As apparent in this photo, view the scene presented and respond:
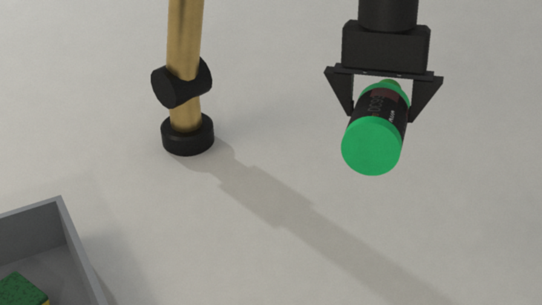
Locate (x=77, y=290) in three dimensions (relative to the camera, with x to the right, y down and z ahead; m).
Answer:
(-0.230, 0.164, 0.862)

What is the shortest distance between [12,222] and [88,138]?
0.882 ft

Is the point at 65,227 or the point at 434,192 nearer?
the point at 65,227

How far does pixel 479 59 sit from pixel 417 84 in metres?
0.610

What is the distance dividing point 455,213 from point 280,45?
527mm

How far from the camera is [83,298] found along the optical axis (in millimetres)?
852

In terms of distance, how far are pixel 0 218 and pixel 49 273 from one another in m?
0.089

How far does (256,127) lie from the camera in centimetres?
113.0

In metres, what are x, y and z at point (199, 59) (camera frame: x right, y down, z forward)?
(-0.101, -0.133, 1.031)

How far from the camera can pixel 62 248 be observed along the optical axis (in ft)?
3.020

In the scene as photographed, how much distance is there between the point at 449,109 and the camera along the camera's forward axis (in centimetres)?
115.4

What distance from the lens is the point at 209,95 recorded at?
120.9 centimetres

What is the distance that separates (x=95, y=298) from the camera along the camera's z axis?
76.3 cm

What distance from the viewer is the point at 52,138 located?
3.680 feet

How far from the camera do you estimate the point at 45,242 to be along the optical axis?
91.0 cm

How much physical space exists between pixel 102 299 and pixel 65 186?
31.3 cm

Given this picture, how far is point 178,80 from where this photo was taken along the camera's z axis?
100.2 cm

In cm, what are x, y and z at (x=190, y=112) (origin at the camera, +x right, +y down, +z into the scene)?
(-11.5, -5.7, 104.6)

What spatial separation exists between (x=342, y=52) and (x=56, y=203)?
40.4cm

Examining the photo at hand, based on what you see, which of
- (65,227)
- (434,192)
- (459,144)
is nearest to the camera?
(65,227)

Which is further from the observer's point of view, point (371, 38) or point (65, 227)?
point (65, 227)

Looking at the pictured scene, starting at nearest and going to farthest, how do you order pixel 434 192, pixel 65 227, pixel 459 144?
1. pixel 65 227
2. pixel 434 192
3. pixel 459 144

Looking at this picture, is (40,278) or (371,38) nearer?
(371,38)
